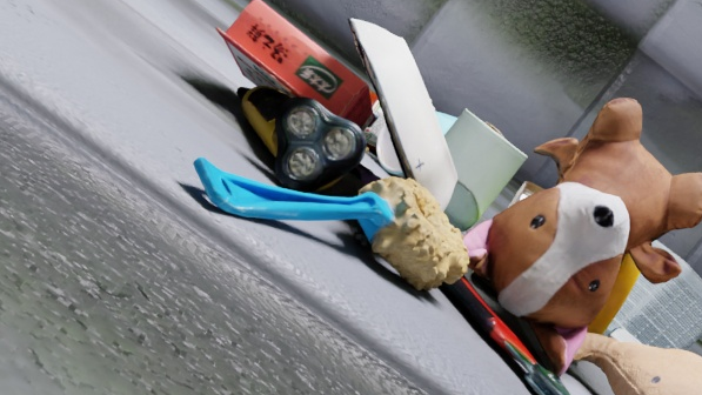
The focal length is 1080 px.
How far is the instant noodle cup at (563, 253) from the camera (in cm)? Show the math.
Edge pixels: (498, 300), (630, 219)
Real span parallel to the image plane ≈ 13.0 cm
Span in the image = √((630 - 498)² + (300 - 219)²) = 155 px
Distance = focal length × real span / span in the image = 1080 × 13.0 / 155 = 90.6 cm
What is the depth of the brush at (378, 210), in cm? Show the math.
Edge pixels: (196, 159), (468, 269)
Real span parallel to the image plane ≈ 16.8 cm
Span in the image = √((468 - 196)² + (269 - 159)²) = 293 px
Distance = focal length × real span / span in the image = 1080 × 16.8 / 293 = 61.9 cm
